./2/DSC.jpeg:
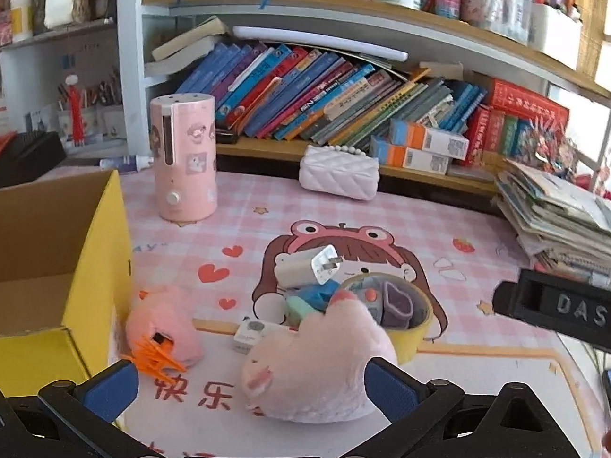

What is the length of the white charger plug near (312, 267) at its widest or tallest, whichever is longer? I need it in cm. 6.9
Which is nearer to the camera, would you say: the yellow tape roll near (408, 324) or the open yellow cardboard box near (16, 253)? yellow tape roll
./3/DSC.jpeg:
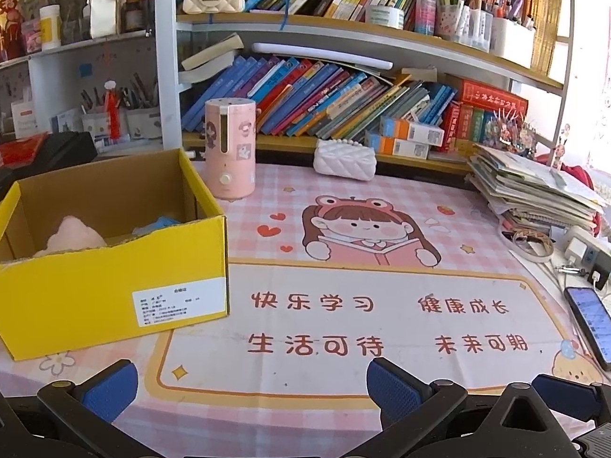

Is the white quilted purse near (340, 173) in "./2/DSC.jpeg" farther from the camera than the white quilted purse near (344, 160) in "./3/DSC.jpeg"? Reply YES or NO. NO.
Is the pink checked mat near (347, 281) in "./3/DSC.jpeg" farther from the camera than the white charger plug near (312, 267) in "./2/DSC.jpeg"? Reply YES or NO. YES.
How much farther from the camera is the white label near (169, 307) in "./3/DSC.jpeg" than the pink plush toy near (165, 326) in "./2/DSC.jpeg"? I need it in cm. 7.1
